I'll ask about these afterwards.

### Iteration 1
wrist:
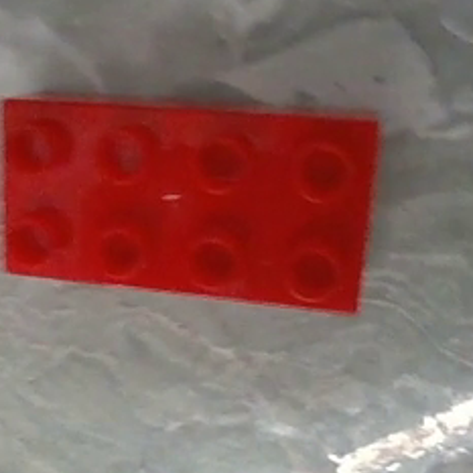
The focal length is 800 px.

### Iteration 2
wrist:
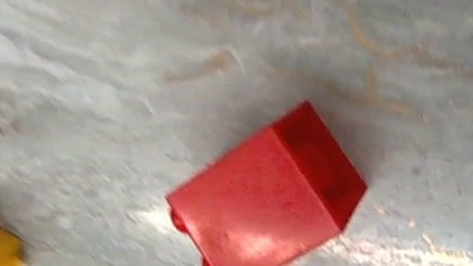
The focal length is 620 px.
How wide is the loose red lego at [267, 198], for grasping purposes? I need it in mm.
31 millimetres
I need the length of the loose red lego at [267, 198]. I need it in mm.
48 millimetres
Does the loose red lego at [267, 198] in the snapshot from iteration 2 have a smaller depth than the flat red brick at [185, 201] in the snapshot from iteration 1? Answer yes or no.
no
